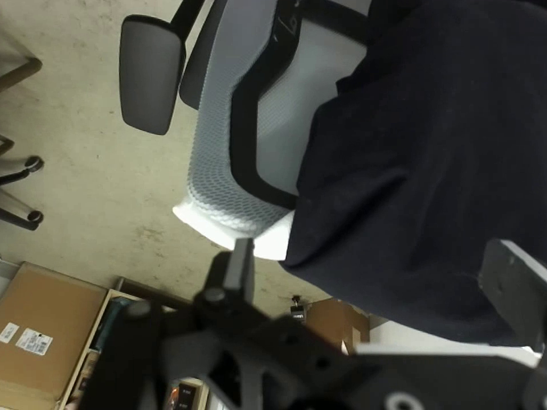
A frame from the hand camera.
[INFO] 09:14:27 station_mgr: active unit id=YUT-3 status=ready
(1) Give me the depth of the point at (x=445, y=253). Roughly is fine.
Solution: 212 millimeters
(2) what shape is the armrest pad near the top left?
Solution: It's a long rectangle with rounded corners.
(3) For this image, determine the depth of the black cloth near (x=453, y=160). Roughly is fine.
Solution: 215 millimeters
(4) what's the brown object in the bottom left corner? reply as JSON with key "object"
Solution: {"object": "cardboard box"}
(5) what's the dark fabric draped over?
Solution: The dark fabric is draped over a grey mesh office chair.
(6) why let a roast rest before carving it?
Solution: Resting lets the juices settle back into the meat so less runs out when it's cut.
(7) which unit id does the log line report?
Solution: YUT-3
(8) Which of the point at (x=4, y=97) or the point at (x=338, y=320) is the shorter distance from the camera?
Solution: the point at (x=4, y=97)
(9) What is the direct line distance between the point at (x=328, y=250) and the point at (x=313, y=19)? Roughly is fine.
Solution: 469 millimeters
